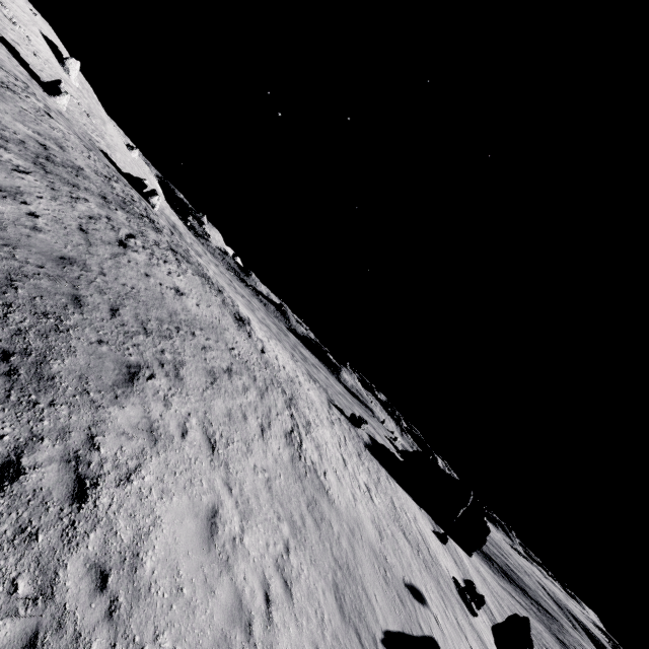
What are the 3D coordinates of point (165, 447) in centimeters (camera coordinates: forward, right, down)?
(759, -371, 288)

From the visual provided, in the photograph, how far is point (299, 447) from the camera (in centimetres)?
1589

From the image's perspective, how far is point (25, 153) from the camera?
12148mm

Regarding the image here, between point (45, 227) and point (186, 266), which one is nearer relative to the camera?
point (45, 227)

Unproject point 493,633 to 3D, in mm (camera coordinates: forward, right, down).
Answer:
(17891, 9309, 17024)

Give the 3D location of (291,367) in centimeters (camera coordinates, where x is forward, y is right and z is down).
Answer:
(3059, -311, 406)

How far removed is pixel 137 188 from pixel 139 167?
41.5 metres

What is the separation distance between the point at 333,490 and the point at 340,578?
5186mm

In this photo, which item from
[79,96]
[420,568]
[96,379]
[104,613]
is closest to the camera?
[104,613]

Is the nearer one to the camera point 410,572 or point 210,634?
point 210,634

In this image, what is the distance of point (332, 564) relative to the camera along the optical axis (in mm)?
11219

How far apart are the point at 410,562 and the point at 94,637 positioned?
2093cm

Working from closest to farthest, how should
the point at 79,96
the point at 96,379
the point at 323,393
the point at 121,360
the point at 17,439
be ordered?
the point at 17,439, the point at 96,379, the point at 121,360, the point at 323,393, the point at 79,96

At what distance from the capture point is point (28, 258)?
8.15 m

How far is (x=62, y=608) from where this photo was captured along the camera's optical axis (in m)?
4.13

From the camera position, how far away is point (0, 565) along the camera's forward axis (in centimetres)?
391

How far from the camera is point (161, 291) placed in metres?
13.9

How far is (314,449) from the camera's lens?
58.4 feet

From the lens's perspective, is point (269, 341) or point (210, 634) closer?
point (210, 634)

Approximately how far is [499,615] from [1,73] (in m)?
68.7

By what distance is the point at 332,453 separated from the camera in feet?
66.6

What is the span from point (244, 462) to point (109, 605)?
5.85 metres

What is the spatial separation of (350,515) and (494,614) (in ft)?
126
